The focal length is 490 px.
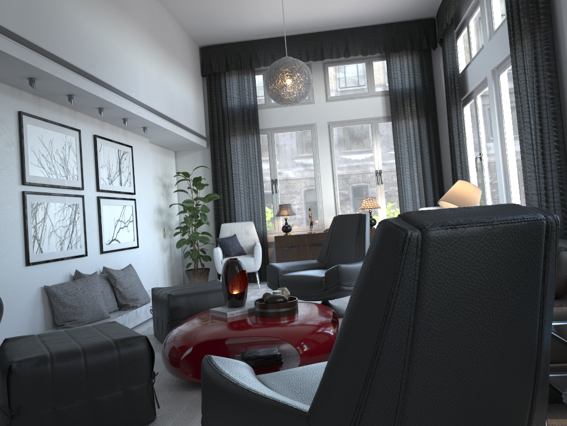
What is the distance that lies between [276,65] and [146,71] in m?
1.31

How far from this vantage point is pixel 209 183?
6.87 meters

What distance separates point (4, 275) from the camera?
3182 mm

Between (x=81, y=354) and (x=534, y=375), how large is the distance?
1.65 metres

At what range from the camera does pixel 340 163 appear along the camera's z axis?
21.9 feet

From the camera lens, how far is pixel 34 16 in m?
3.09

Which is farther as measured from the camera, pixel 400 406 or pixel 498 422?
pixel 498 422

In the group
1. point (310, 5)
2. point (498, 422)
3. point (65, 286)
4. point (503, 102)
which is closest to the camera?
point (498, 422)

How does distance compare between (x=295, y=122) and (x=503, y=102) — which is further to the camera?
(x=295, y=122)

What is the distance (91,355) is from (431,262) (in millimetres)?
1607

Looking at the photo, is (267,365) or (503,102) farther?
(503,102)

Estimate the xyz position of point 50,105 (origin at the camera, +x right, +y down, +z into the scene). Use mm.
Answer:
(-1834, -691, 3854)

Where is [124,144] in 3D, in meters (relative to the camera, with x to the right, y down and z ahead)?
(-1.65, -0.50, 5.07)

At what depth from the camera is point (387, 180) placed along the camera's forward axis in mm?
6584

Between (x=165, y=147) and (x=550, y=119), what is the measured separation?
464 centimetres

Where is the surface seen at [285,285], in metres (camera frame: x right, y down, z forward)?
(0.02, 0.76, 4.03)

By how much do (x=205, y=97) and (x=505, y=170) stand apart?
13.4ft

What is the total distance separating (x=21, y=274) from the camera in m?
3.35

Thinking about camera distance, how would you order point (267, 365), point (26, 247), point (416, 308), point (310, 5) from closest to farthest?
point (416, 308), point (267, 365), point (26, 247), point (310, 5)

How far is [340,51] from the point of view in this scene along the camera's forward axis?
6.51 meters

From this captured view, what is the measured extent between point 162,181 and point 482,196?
3935 mm

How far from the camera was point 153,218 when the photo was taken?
5733 millimetres

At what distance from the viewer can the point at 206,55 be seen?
6.79 m
